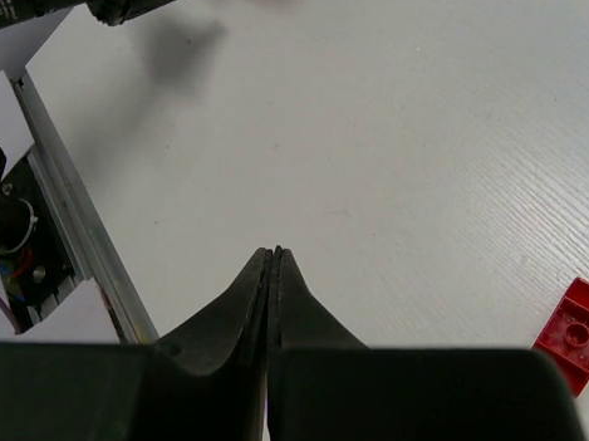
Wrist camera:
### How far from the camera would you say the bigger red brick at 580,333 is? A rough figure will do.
About 28 centimeters.

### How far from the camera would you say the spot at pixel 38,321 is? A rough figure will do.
About 55 centimeters.

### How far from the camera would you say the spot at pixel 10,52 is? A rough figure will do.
About 74 centimeters.

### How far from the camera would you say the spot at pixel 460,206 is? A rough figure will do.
About 37 centimeters.

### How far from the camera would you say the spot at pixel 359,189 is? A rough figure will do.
About 41 centimeters.

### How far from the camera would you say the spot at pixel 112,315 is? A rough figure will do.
About 51 centimeters.

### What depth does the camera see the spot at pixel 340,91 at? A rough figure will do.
About 45 centimeters.

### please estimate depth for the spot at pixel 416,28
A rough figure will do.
Estimated at 43 centimeters.

